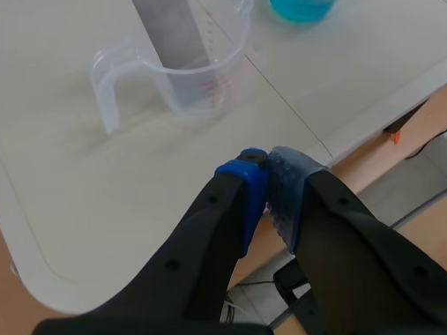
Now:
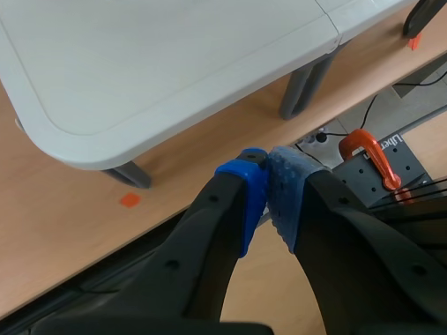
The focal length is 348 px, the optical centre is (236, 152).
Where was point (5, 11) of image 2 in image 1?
[5, 150]
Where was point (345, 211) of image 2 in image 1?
on the gripper
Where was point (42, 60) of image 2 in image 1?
[41, 200]
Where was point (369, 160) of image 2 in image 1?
hidden
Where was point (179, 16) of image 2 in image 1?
[178, 148]
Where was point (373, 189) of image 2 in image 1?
hidden
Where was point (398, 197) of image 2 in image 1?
hidden
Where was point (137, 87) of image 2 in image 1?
[138, 225]
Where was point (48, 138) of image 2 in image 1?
[45, 286]
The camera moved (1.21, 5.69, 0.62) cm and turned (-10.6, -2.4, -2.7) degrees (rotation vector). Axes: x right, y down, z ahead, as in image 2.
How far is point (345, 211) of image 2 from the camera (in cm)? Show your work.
Same point in image 1: it moves with the camera, so can't triangulate
Depth by eye: about 8.6 cm
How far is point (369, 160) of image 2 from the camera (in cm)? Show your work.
Same point in image 1: hidden, so can't triangulate
Depth by eye: about 48.1 cm
